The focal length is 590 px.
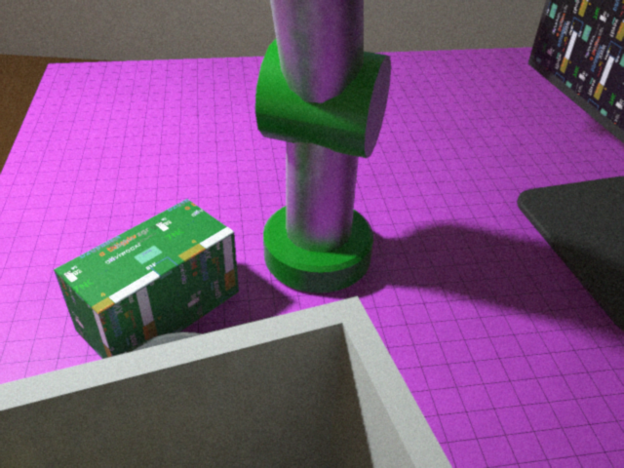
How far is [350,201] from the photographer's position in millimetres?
523

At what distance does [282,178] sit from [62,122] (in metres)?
0.31

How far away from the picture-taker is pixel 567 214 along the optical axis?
25.10 inches

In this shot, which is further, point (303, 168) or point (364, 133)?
point (303, 168)

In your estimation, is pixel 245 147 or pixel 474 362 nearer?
pixel 474 362

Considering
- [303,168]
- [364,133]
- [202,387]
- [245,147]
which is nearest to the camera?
[202,387]

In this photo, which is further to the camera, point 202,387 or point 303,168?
point 303,168

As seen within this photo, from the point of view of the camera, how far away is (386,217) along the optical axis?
64.0cm

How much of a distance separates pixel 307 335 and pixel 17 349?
36.1 cm

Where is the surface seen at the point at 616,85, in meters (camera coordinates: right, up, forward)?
(0.310, 0.151, 0.596)

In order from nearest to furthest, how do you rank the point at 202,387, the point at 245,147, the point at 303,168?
the point at 202,387
the point at 303,168
the point at 245,147

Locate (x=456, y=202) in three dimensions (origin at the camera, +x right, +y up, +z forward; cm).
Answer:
(16.4, 3.6, 66.5)

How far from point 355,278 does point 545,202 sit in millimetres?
254

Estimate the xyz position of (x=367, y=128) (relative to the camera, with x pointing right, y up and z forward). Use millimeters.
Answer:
(41, 79, 437)

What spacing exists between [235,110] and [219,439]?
23.90 inches

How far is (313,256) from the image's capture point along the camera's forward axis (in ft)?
1.77

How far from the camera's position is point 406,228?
0.63 meters

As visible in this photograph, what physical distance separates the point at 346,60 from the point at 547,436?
12.54 inches

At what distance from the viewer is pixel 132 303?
1.473ft

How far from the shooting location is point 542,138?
2.541ft

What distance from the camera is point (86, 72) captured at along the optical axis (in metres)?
0.88

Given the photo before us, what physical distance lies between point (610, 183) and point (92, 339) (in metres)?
0.59

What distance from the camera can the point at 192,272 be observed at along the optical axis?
1.591ft
